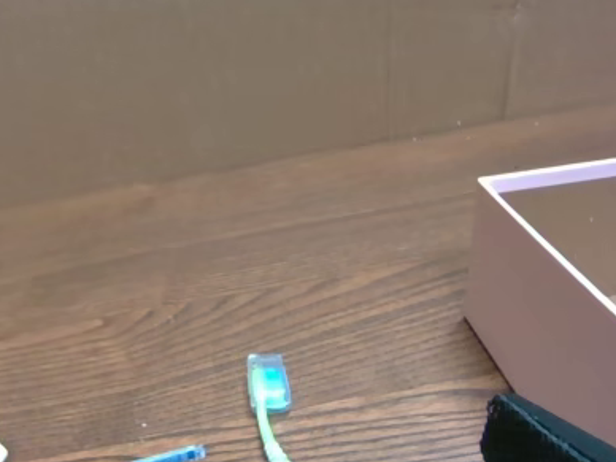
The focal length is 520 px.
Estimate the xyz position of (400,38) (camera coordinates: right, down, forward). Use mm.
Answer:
(100, -211, 583)

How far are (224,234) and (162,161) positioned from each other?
16.5cm

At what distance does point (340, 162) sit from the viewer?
595 mm

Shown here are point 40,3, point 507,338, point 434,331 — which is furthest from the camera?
point 40,3

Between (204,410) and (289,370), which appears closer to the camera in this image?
(204,410)

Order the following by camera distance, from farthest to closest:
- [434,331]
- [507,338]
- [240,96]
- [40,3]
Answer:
[240,96]
[40,3]
[434,331]
[507,338]

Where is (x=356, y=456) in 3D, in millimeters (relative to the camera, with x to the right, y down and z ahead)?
(24, 118, 274)

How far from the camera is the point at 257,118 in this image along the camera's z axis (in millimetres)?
589

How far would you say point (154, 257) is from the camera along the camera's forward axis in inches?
17.76

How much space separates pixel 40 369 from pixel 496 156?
48.4 cm

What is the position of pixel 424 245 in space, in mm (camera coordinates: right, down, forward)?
(94, 12, 440)

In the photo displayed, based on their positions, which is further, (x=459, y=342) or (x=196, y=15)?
(x=196, y=15)

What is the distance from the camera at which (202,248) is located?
46.1cm

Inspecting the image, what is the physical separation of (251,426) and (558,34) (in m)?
0.566

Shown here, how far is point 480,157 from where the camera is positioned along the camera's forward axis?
0.576 metres

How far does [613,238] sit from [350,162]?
0.975 feet

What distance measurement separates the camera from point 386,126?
0.632 metres

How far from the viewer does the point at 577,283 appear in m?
0.231

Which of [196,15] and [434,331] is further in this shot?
[196,15]

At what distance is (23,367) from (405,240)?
12.39 inches

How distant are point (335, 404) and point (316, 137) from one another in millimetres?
378

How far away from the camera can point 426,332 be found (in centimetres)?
35.2

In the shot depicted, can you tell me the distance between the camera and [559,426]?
0.275 ft
